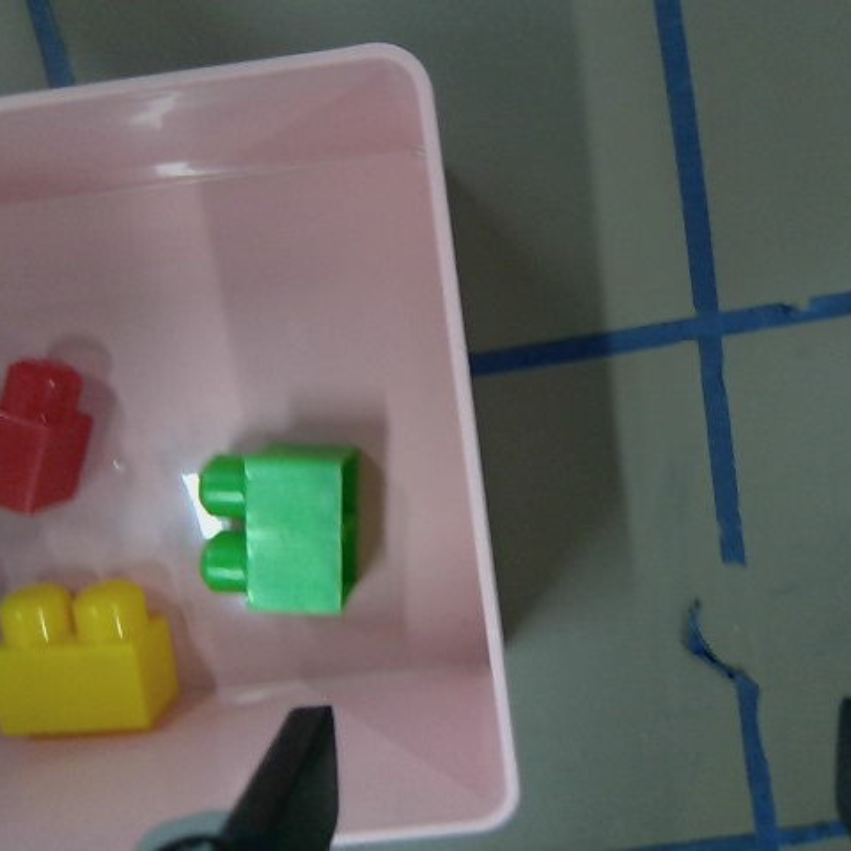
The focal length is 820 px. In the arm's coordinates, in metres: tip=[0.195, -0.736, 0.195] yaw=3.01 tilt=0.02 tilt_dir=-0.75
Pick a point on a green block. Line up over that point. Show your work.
Green block: at (288, 557)
Where the gripper would land: (559, 516)
Offset right in the picture ≈ -0.107 m
Offset up in the picture ≈ -0.006 m
Picture right, in the arm's axes = (cos(yaw), sin(yaw)) = (cos(3.01), sin(3.01)) = (-0.991, 0.131)
Picture up, in the arm's axes = (-sin(yaw), cos(yaw)) = (-0.131, -0.991)
Move = offset right × picture right + offset up × picture up = -0.107 × (-0.991, 0.131) + (-0.006) × (-0.131, -0.991) = (0.107, -0.008) m
Goal = tip + move = (0.195, -0.736) + (0.107, -0.008) = (0.302, -0.744) m
Length of the move = √(0.107² + (-0.008)²) = 0.107 m
Lined up to begin with (within 0.02 m)? 0.107 ≥ 0.02, so no
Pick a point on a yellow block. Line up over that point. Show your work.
Yellow block: at (85, 663)
Where the gripper would land: (559, 516)
Offset right in the picture ≈ -0.195 m
Offset up in the picture ≈ -0.051 m
Picture right, in the arm's axes = (cos(yaw), sin(yaw)) = (cos(3.01), sin(3.01)) = (-0.991, 0.131)
Picture up, in the arm's axes = (-sin(yaw), cos(yaw)) = (-0.131, -0.991)
Move = offset right × picture right + offset up × picture up = -0.195 × (-0.991, 0.131) + (-0.051) × (-0.131, -0.991) = (0.200, 0.025) m
Goal = tip + move = (0.195, -0.736) + (0.200, 0.025) = (0.395, -0.711) m
Length of the move = √(0.200² + 0.025²) = 0.202 m
Lined up to begin with (within 0.02 m)? 0.202 ≥ 0.02, so no
